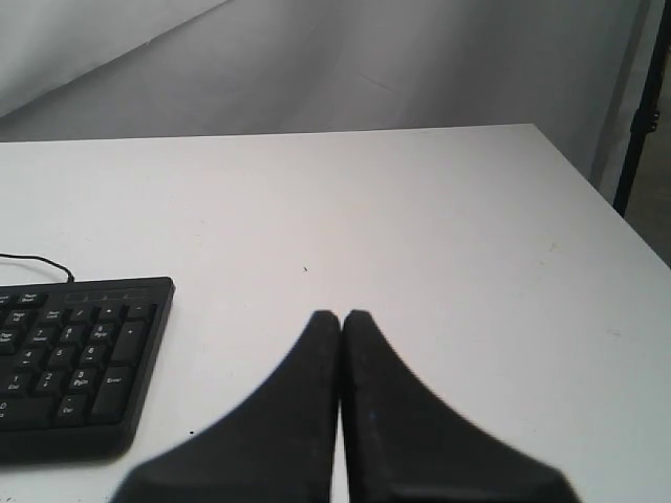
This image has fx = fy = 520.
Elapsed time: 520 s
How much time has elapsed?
520 seconds
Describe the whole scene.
A white tabletop fills most of the view, with the number pad end of a black keyboard and its cable at the left edge. Two dark gripper fingers point in from the bottom. Behind the table is a grey backdrop, with a black pole at the right.
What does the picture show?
A mostly bare white table with part of a black keyboard on the left, seen from above a black gripper.
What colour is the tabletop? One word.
White
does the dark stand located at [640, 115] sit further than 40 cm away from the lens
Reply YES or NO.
YES
